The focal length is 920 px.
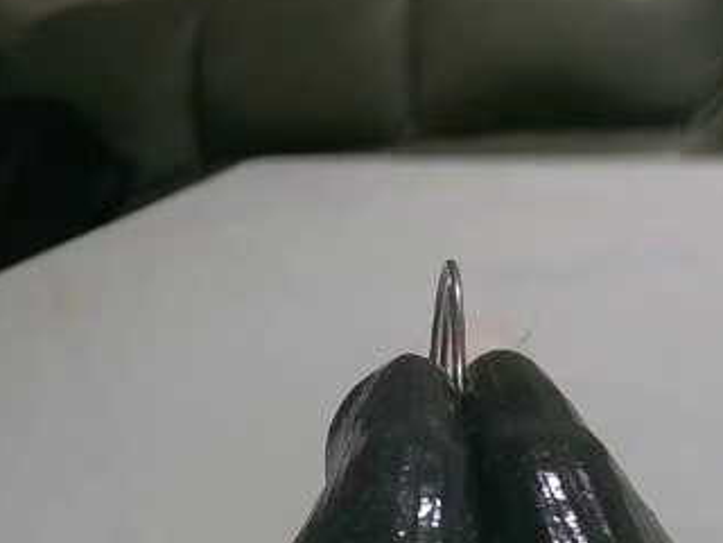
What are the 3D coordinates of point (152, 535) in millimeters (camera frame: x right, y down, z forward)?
(-67, 85, 289)

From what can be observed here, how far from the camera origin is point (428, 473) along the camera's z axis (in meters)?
0.070

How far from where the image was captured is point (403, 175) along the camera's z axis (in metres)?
0.803

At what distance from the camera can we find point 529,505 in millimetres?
67

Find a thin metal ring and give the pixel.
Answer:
(446,317)

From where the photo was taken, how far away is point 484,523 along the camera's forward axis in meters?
0.070

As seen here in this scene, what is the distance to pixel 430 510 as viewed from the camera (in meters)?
0.066

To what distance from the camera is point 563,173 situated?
0.795 meters

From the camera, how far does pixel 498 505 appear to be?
7.0 centimetres

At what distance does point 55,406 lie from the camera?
400 mm
